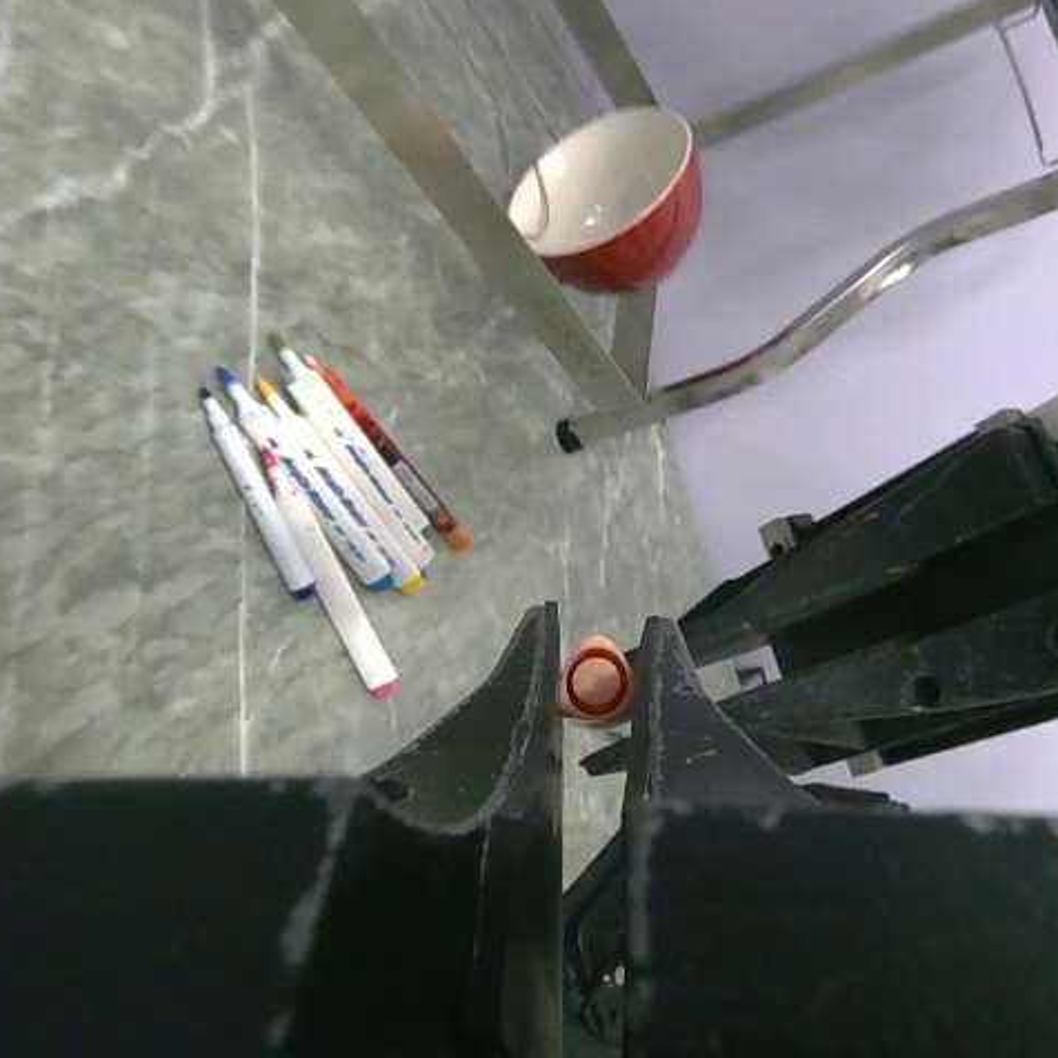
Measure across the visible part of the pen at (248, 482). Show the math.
Real size ≈ 8.6 cm
Edge pixels: (202, 390), (307, 596)
Size in pixels = √((307 - 202)² + (596 - 390)²) = 231 px
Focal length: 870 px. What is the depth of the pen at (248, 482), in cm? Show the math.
Depth = focal length × real size / size in pixels = 870 × 8.6 / 231 = 32.4 cm
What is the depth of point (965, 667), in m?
0.19
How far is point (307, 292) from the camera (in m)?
0.39
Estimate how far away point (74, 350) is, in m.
0.28
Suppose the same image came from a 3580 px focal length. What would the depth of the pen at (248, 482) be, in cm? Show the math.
Depth = focal length × real size / size in pixels = 3580 × 8.6 / 231 = 133.3 cm
